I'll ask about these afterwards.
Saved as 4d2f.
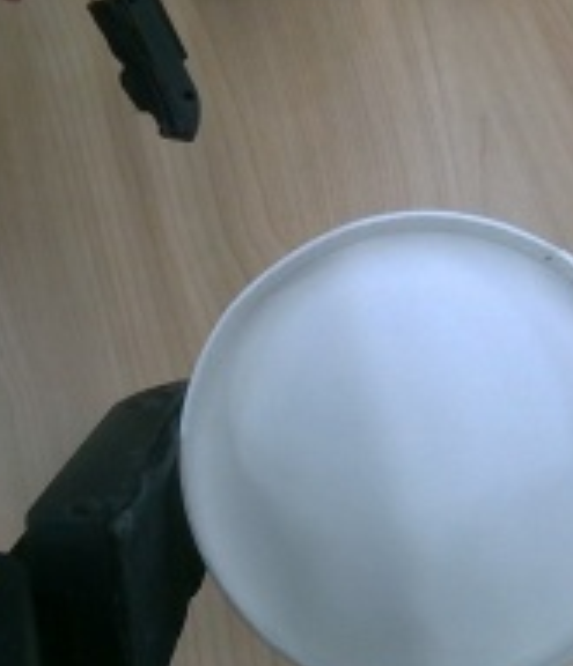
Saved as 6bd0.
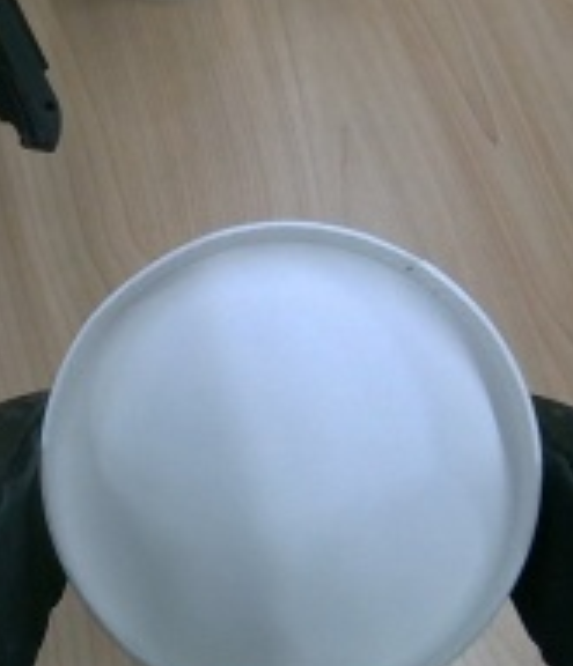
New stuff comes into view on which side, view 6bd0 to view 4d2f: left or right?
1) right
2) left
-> 2
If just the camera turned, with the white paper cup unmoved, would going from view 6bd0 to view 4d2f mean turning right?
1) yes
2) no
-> 2
